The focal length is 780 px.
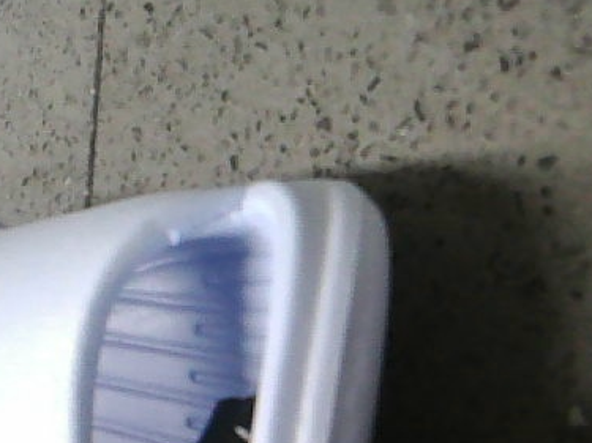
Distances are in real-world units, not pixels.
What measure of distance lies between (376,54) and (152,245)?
5.6cm

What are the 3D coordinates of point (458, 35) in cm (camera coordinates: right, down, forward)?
(2.7, -3.1, 13.4)

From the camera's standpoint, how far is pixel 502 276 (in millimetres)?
121

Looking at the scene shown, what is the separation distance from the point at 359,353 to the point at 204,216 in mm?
39

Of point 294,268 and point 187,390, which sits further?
point 187,390

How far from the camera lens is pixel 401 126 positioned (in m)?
0.138

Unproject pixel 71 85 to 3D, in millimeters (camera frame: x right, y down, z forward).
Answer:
(-61, -37, 212)

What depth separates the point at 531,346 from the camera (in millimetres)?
116

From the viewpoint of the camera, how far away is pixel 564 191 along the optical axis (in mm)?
117

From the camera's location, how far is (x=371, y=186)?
0.140m

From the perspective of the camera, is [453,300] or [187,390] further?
[187,390]

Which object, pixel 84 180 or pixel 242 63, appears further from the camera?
pixel 84 180

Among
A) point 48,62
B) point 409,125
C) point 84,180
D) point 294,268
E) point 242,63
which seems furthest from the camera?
point 48,62

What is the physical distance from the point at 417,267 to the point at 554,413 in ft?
0.105

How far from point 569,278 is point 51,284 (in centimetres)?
7.8

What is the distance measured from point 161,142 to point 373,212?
0.092m

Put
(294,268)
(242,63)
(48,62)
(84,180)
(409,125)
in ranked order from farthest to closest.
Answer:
(48,62) > (84,180) > (242,63) > (409,125) > (294,268)

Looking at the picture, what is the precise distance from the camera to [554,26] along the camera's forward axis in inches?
4.83

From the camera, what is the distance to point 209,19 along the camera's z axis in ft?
0.583

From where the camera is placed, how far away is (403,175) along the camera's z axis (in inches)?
5.36

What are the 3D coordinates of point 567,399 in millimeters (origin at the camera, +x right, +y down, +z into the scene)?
(39, 25, 112)

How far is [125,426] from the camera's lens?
157 millimetres

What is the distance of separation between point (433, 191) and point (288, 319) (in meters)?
0.050
